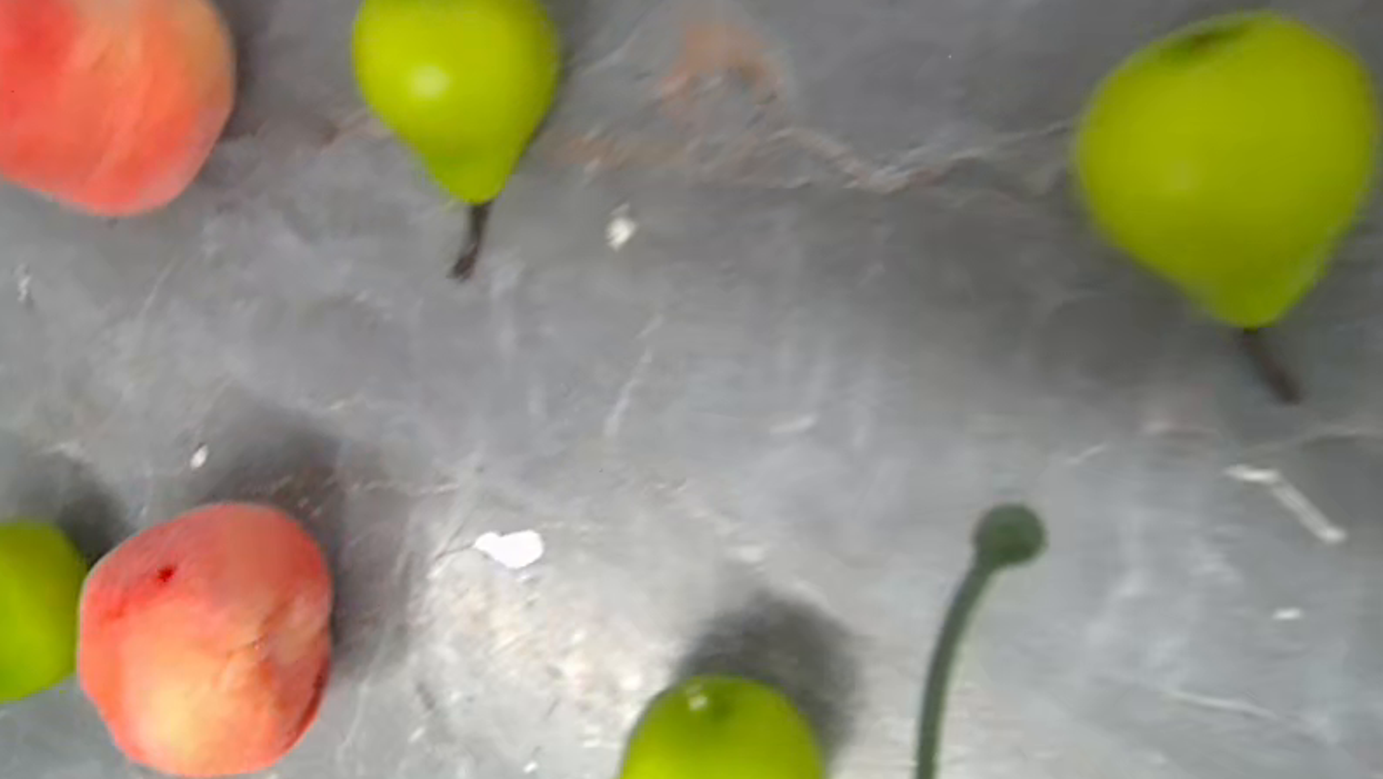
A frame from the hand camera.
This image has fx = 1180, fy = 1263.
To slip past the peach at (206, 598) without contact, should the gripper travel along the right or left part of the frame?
right
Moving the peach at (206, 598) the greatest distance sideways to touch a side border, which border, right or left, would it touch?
right
